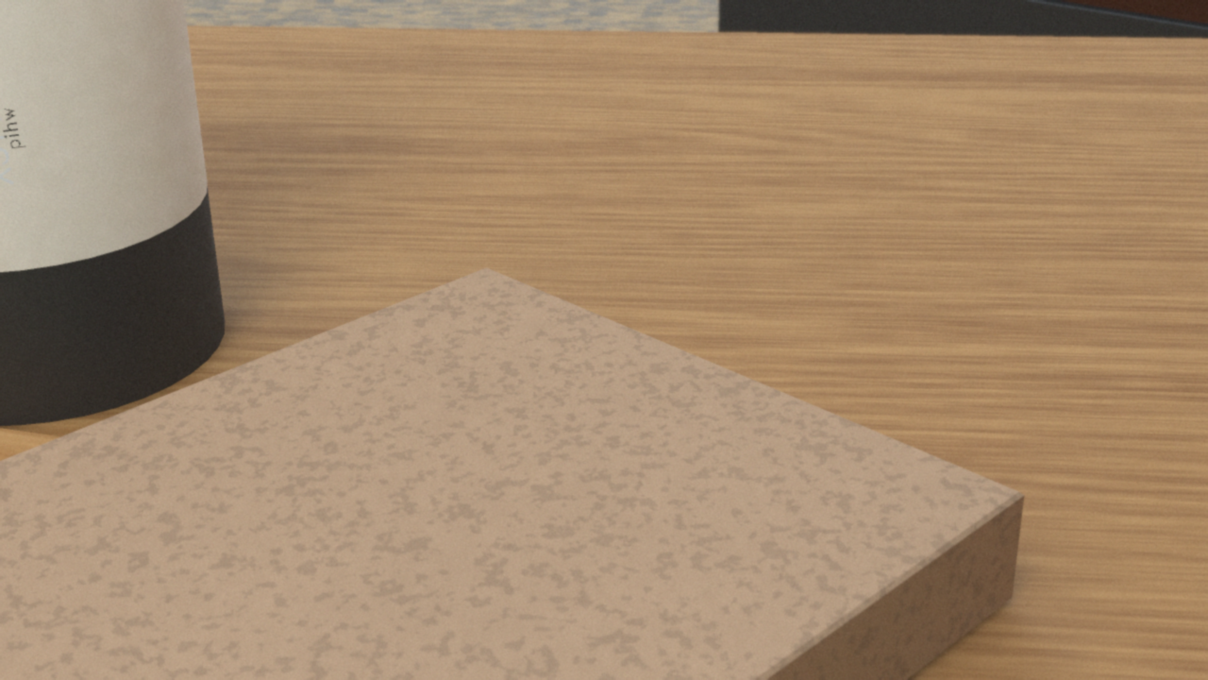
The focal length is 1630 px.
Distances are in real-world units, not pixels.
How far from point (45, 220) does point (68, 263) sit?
1.2cm

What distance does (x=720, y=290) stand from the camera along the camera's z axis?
0.45 m

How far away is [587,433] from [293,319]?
138 mm

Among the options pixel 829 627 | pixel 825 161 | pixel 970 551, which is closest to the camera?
pixel 829 627

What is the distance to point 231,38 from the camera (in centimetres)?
68.5

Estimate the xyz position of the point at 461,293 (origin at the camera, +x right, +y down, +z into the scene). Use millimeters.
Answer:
(-35, -11, 393)

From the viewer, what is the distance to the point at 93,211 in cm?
37.5

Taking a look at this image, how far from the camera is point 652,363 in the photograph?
1.179 feet

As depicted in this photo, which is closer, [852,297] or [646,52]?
[852,297]

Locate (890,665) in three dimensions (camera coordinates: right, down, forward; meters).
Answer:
(0.051, 0.058, 0.292)

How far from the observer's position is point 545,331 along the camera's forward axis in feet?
1.23

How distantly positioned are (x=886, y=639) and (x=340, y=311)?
20.8cm

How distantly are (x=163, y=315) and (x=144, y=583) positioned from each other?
0.12m

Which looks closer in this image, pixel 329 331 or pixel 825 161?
pixel 329 331

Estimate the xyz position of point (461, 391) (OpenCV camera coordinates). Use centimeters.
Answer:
(-3.1, 1.1, 34.9)

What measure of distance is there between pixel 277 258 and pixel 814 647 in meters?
0.26

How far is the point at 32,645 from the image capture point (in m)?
0.27

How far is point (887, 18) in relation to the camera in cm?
130.5

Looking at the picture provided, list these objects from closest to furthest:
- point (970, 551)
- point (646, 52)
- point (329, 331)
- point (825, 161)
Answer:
point (970, 551), point (329, 331), point (825, 161), point (646, 52)

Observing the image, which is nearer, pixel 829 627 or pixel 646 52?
pixel 829 627

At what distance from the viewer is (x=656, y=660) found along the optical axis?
0.27 meters

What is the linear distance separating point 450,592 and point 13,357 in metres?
0.15

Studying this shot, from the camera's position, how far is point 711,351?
0.42 meters
